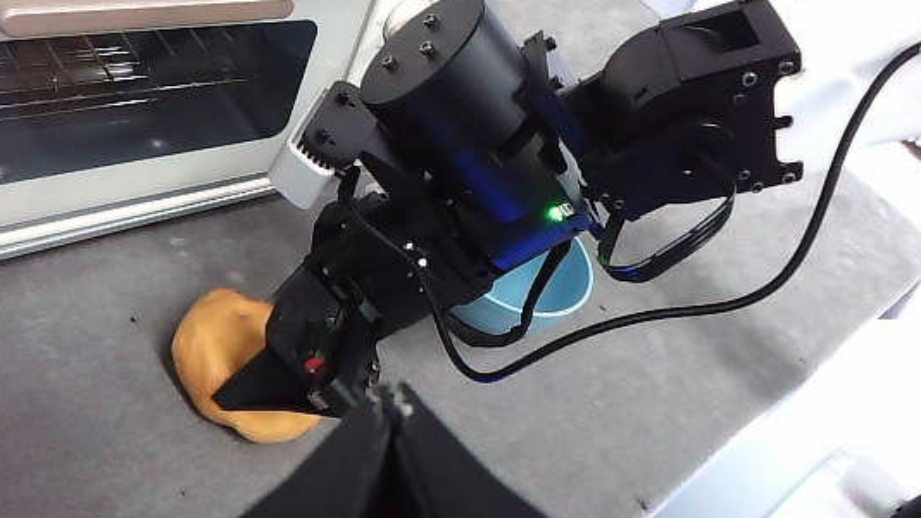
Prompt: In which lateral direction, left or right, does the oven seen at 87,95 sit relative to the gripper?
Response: Left, no doubt.

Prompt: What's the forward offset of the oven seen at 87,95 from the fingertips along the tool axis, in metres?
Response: 0.289 metres more.

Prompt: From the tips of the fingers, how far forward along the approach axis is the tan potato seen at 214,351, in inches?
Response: About 9.9 inches, forward only.

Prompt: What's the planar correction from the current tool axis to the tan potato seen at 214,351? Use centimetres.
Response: Go 9.1 centimetres left and 11.7 centimetres down.

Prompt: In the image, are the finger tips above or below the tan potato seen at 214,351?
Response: The finger tips appear below the tan potato seen at 214,351 in the image.

